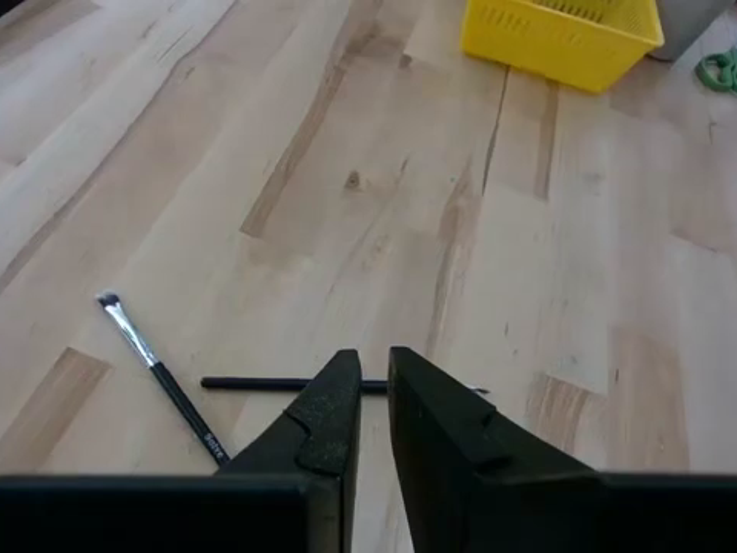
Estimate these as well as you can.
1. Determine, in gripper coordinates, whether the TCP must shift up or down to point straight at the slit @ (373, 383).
down
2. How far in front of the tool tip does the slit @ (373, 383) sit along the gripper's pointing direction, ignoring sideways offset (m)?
0.111
